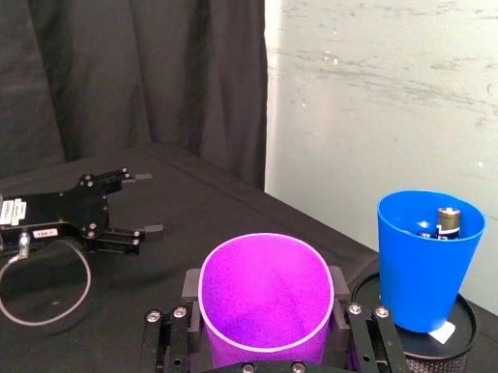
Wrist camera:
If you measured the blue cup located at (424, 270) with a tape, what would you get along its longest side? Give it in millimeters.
94 mm
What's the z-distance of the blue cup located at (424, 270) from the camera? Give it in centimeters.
22.6 cm
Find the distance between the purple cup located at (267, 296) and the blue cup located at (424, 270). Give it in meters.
0.113 m
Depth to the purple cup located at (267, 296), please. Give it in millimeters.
171 mm
